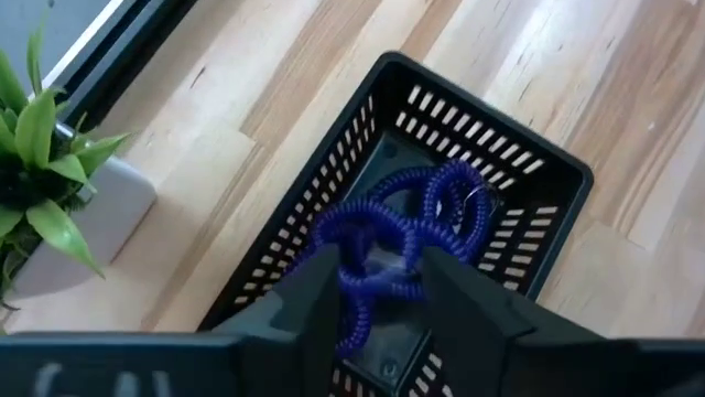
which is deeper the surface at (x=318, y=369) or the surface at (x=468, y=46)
The surface at (x=468, y=46).
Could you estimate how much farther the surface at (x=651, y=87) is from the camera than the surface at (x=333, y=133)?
8.0 cm.
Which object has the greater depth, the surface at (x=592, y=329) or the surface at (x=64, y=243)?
The surface at (x=592, y=329).
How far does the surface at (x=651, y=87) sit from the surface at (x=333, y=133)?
23.3 cm.
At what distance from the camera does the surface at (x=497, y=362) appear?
6.4 cm.
